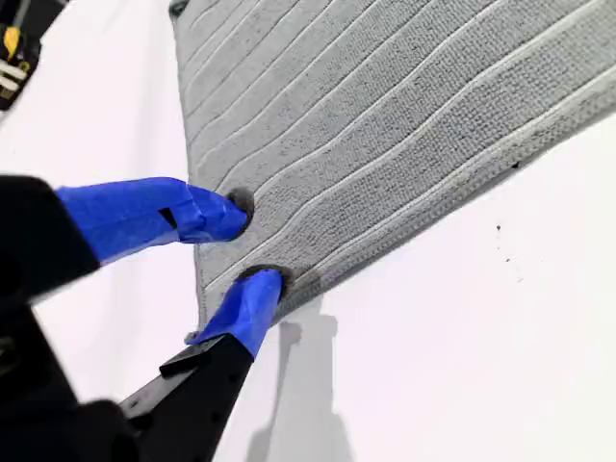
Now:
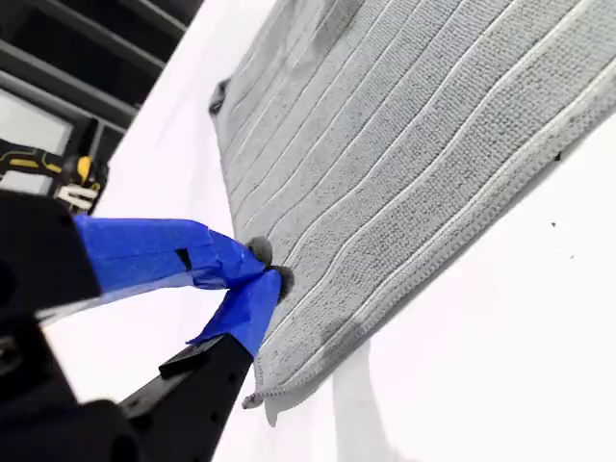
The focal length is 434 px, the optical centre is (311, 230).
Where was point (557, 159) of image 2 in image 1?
[515, 167]
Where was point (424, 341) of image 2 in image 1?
[367, 309]
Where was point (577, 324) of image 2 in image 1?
[500, 321]
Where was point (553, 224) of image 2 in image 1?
[498, 227]
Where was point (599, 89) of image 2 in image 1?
[566, 108]
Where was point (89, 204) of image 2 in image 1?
[16, 85]
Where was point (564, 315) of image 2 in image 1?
[491, 311]
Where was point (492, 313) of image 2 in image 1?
[431, 297]
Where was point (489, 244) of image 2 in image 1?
[440, 234]
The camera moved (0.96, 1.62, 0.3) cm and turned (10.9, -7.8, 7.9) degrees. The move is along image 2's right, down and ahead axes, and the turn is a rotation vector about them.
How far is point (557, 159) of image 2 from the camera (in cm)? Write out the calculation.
In image 1: (515, 167)
Lens distortion: small
Corrected for the turn = (515, 167) rotated by (-10.9, 7.8, -7.9) degrees = (583, 215)
Shift in y = 215 - 159 = 56 px
Pixels from centre = 215 - 230 = -15 px
Depth = (focal length * move down - pixels from centre * move ahead) / shift = (434 * 1.62 - (-15) * 0.3) / 56 = (703.08 - (-4.5)) / 56 = 707.58 / 56 = 12.6 cm
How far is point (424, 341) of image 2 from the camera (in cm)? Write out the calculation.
In image 1: (367, 309)
Lens distortion: small
Corrected for the turn = (367, 309) rotated by (-10.9, 7.8, -7.9) degrees = (451, 388)
Shift in y = 388 - 341 = 47 px
Pixels from centre = 388 - 230 = 158 px
Depth = (focal length * move down - pixels from centre * move ahead) / shift = (434 * 1.62 - 158 * 0.3) / 47 = (703.08 - 47.4) / 47 = 655.68 / 47 = 14.0 cm
